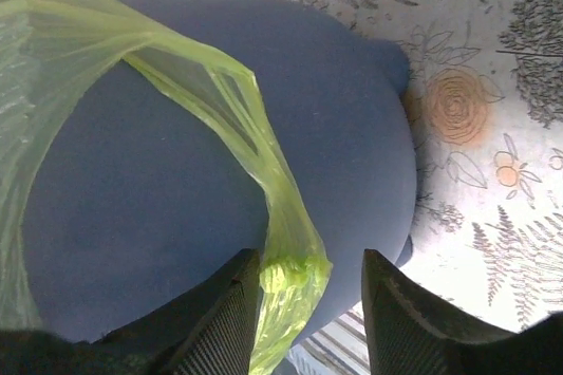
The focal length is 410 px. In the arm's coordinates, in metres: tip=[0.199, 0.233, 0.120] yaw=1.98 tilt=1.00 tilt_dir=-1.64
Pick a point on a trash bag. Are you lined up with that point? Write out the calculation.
Trash bag: at (47, 34)
Spot straight below the gripper: (307, 255)
Error right in the picture ≈ -0.024 m
Error up in the picture ≈ 0.078 m
Picture right, in the arm's axes = (cos(yaw), sin(yaw)) = (cos(1.98), sin(1.98)) = (-0.398, 0.917)
Picture up, in the arm's axes = (-sin(yaw), cos(yaw)) = (-0.917, -0.398)
Move = error right · picture right + error up · picture up = -0.024 · (-0.398, 0.917) + 0.078 · (-0.917, -0.398) = (-0.062, -0.053) m
Goal = tip + move = (0.199, 0.233) + (-0.062, -0.053) = (0.137, 0.180) m
Distance to move = √((-0.062)² + (-0.053)²) = 0.082 m
Lined up (within 0.02 m)? 0.082 ≥ 0.02, so no
